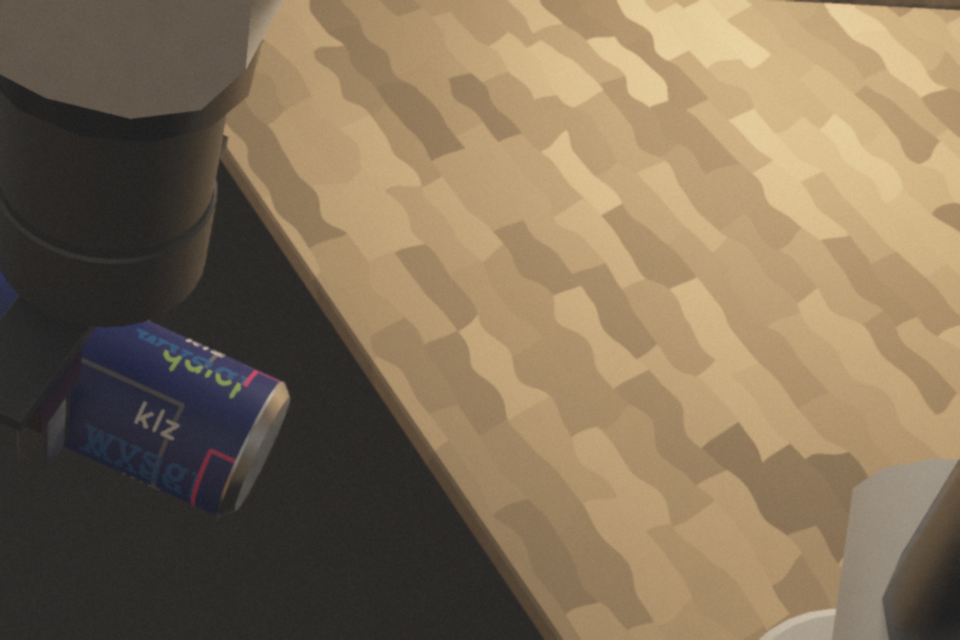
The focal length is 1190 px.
### In terms of distance to the camera, which is greater: the spot at [777, 629] or the spot at [210, 477]?
The spot at [777, 629].

### please estimate depth for the spot at [764, 3]
Roughly is fine.
812 millimeters.

### Which is closer to where the photo was taken from, the spot at [370, 233] or the spot at [0, 292]?
The spot at [0, 292].

### What's the camera depth reading for the spot at [18, 152]? Roughly is fine.
307 millimeters.

